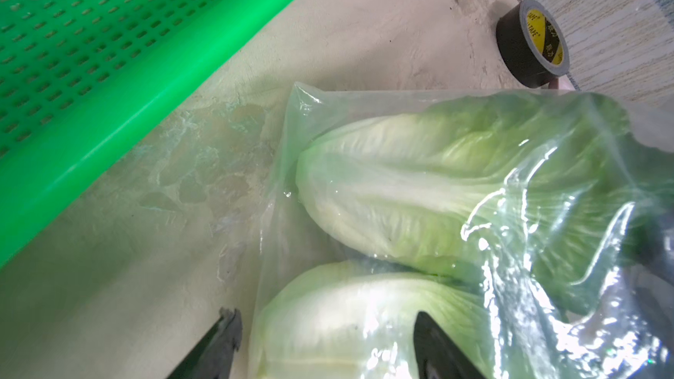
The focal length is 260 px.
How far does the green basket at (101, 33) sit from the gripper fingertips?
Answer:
7.7 inches
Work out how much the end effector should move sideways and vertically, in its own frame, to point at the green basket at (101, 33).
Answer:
left: 5.3 inches, then up: 3.5 inches
